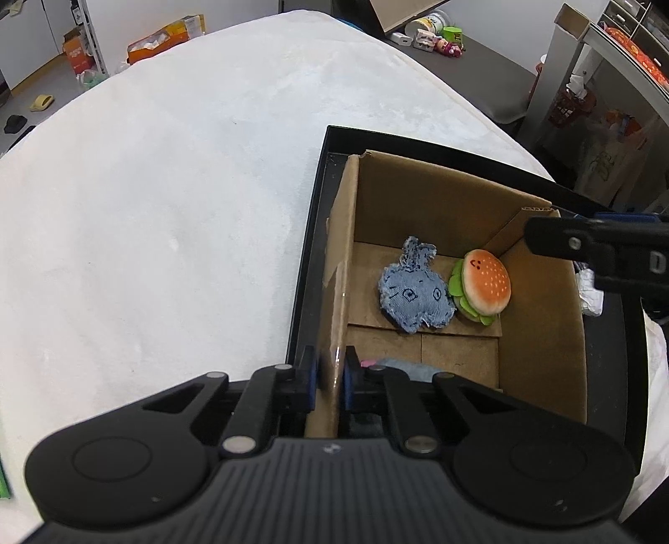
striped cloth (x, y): striped cloth not visible
brown cardboard box position in the image: column 539, row 317
the spot at pixel column 471, row 99 rearward offset from the hamburger plush at pixel column 485, row 287: 210 mm
larger camera distance the black tray at pixel column 311, row 234 or the spot at pixel column 538, row 299: the black tray at pixel column 311, row 234
pixel of the blue denim plush: column 413, row 293
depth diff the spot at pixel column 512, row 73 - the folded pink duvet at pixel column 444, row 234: no folded pink duvet in view
